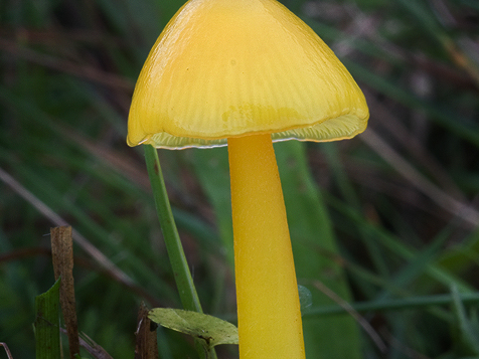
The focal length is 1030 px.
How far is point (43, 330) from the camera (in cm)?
11.1
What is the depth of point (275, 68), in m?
0.10
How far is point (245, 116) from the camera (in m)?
0.09
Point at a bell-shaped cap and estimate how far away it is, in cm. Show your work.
Pixel: (242, 76)
Opposite edges: (141, 74), (356, 84)
Span in the image = √((356 − 141)² + (84 − 74)²) = 215 px
Actual span ≈ 2.0 cm
Distance from the camera = focal length × actual span ÷ span in the image = 1030 × 2.0 ÷ 215 = 9.6 cm
